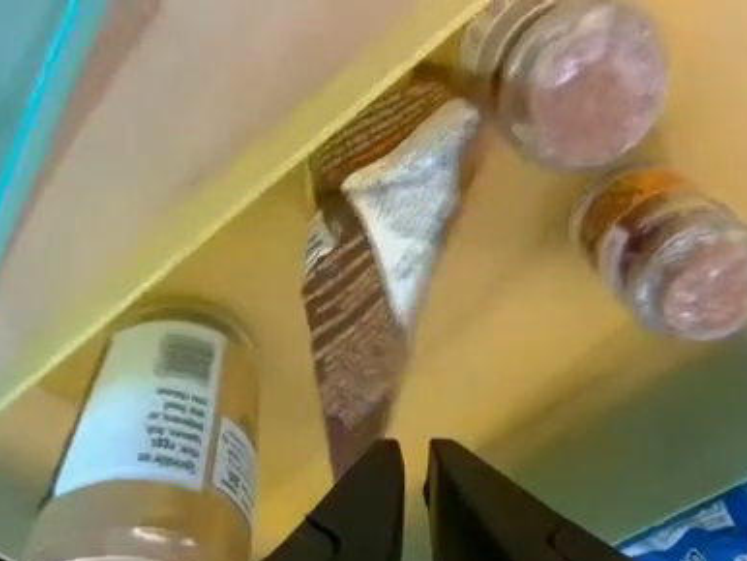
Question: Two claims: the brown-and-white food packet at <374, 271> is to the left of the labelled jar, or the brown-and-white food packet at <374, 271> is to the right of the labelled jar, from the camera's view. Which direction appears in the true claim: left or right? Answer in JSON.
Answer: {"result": "right"}

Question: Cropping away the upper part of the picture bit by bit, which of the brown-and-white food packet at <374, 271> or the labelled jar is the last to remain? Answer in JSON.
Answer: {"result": "the labelled jar"}

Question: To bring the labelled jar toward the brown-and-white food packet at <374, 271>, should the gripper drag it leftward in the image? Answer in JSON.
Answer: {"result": "no"}

